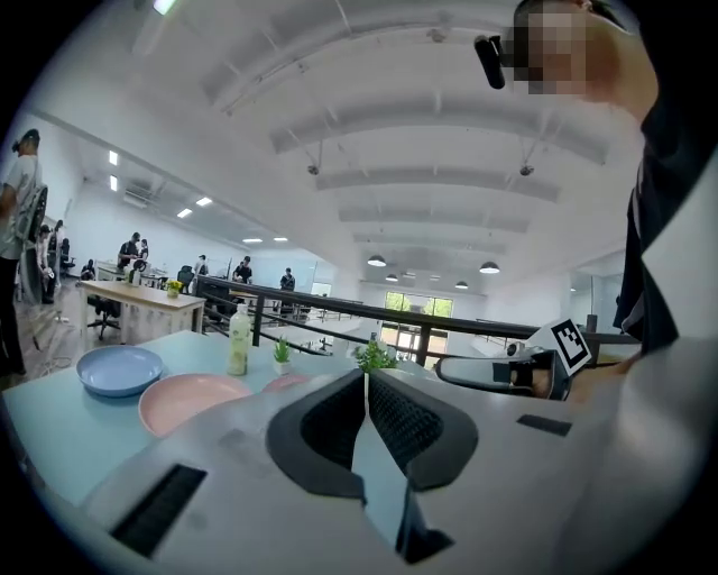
* **the spot at pixel [396, 174] camera depth (meters):** 3.19
* **3D dist the spot at pixel [466, 160] to the spot at pixel [390, 180] (meters):** 1.55
* **farther one between the spot at pixel [390, 180] and the spot at pixel [334, 192]:** spot at pixel [334, 192]
* **distance from camera to the spot at pixel [449, 219] (meters):** 4.16
* **spatial distance the spot at pixel [240, 152] to the spot at pixel [334, 192] (meters):** 2.52
* **the spot at pixel [240, 152] compared to the spot at pixel [466, 160], nearer:** spot at pixel [240, 152]
* **straight-line distance the spot at pixel [396, 174] to the spot at pixel [442, 238] (meters):** 2.71
